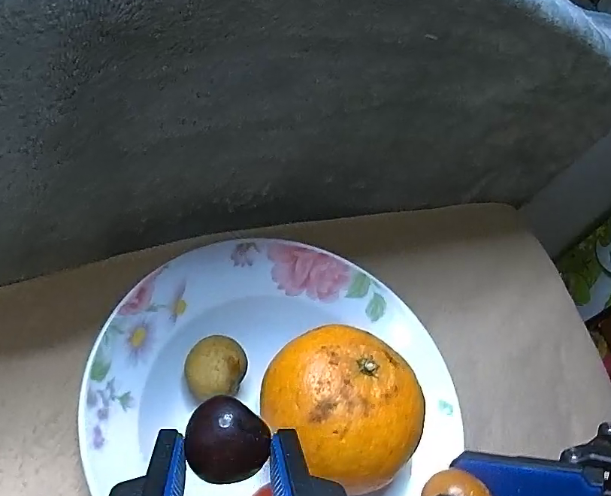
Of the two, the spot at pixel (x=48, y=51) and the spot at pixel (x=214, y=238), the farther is the spot at pixel (x=214, y=238).
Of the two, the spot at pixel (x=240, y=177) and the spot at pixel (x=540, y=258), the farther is the spot at pixel (x=540, y=258).
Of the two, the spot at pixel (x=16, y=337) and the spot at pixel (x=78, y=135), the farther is the spot at pixel (x=16, y=337).
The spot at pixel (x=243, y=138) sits 18.1 cm from the camera.
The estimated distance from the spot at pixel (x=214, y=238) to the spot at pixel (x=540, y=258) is 28.9 cm.
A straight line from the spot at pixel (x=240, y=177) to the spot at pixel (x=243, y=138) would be 2.4 cm long.
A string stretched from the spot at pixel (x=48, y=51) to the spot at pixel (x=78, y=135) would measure 3.5 cm.
